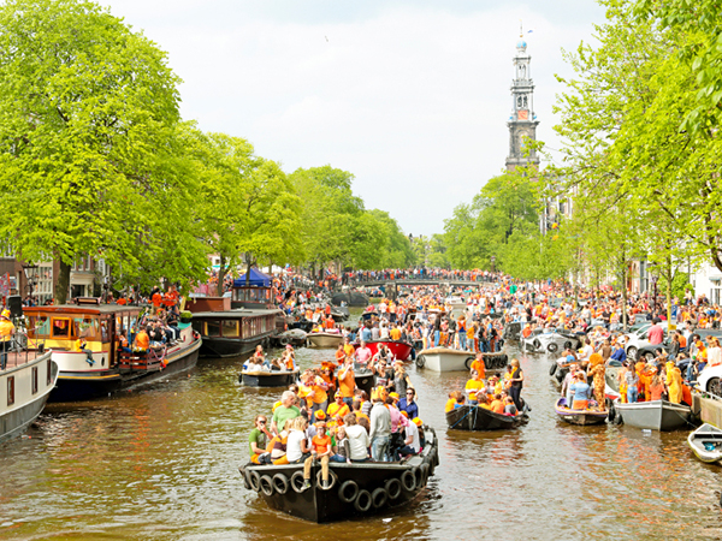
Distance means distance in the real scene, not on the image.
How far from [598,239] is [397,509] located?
124 ft

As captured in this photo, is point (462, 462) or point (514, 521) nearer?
point (514, 521)

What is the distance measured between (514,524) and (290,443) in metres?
4.44

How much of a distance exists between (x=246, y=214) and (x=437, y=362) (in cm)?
2666

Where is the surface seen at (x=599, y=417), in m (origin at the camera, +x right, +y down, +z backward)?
(7.06, 4.36, -25.39)

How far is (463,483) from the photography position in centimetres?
1878

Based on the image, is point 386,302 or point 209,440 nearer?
point 209,440

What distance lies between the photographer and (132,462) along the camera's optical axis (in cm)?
2054

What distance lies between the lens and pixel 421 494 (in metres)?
17.8

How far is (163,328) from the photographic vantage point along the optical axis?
36090 mm

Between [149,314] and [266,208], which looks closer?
[149,314]

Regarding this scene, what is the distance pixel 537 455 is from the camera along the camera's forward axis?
21.7 meters

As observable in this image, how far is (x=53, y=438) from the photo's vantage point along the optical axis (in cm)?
2309

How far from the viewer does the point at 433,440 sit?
18911 millimetres

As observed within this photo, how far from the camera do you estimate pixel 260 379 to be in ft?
109

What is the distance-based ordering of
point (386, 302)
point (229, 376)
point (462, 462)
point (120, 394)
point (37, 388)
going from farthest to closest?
point (386, 302)
point (229, 376)
point (120, 394)
point (37, 388)
point (462, 462)

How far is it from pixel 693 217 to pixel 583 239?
32.2 meters

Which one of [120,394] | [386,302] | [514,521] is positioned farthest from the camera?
[386,302]

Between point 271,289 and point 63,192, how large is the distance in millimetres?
29484

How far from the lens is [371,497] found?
1567cm

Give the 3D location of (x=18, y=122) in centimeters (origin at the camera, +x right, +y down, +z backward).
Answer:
(-1331, -578, -3353)

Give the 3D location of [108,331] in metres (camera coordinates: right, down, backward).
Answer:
(-8.67, 2.09, -29.64)

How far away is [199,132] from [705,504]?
157 feet
